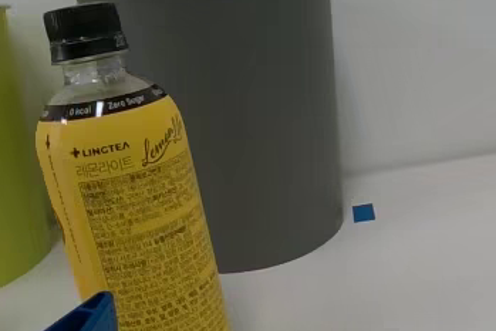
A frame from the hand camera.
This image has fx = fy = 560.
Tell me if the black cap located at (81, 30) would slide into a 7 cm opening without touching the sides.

Yes

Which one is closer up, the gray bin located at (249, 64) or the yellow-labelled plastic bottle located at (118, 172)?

yellow-labelled plastic bottle

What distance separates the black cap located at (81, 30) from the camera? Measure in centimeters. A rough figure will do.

22

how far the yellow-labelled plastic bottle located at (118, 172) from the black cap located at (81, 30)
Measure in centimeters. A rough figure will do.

6

